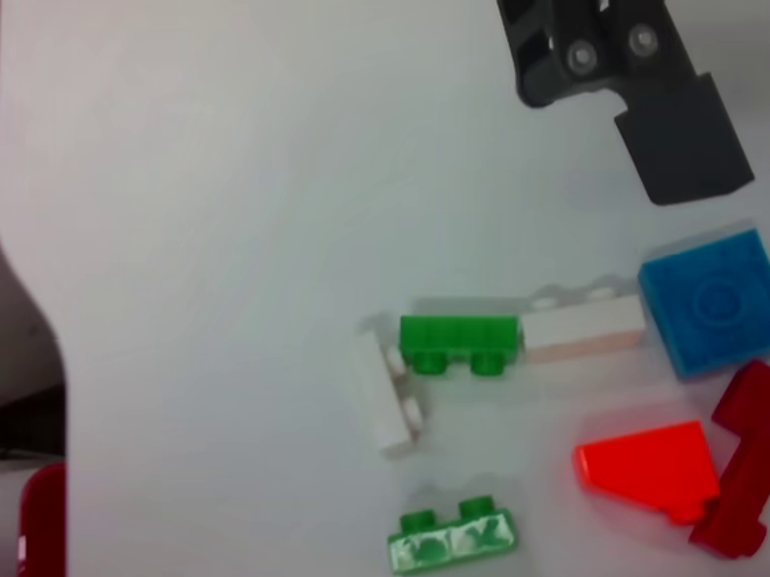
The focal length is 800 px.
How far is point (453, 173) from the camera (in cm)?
24.1
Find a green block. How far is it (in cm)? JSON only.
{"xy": [426, 547], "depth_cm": 19.8}
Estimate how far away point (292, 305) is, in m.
0.233
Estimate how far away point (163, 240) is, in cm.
24.1
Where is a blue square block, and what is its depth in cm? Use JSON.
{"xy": [718, 304], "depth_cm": 21.3}
